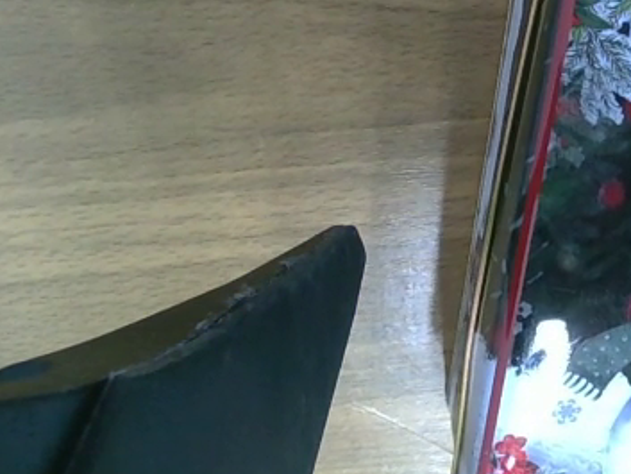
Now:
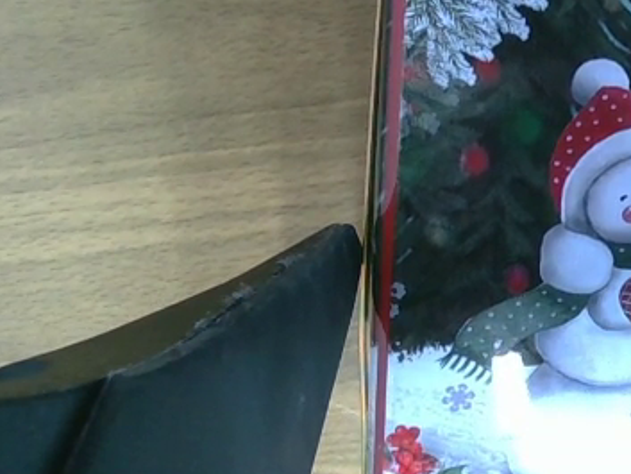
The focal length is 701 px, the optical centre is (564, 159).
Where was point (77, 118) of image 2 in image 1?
[152, 132]
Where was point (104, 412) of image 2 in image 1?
on the gripper
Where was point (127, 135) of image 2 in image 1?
[203, 150]
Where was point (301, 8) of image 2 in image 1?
[392, 28]
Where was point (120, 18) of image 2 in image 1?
[206, 30]
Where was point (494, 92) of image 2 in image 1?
out of view
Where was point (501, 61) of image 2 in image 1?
out of view
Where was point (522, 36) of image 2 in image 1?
out of view
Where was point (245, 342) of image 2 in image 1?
on the gripper
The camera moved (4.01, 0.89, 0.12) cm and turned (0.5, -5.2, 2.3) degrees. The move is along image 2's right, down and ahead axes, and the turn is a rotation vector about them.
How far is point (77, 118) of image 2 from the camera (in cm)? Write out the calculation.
Match in image 1: (152, 132)
Lens distortion: small
Corrected for the turn = (152, 132) rotated by (-0.5, 5.2, -2.3) degrees = (233, 154)
Shift in x = 233 - 77 = 156 px
Pixels from centre = 233 - 564 = -331 px
Depth = (focal length * move right - pixels from centre * move ahead) / shift = (701 * 4.01 - (-331) * 0.12) / 156 = (2811.01 - (-39.72)) / 156 = 2850.73 / 156 = 18.3 cm
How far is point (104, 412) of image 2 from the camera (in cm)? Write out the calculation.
Match in image 1: it moves with the camera, so can't triangulate
Estimated depth ~ 6.8 cm
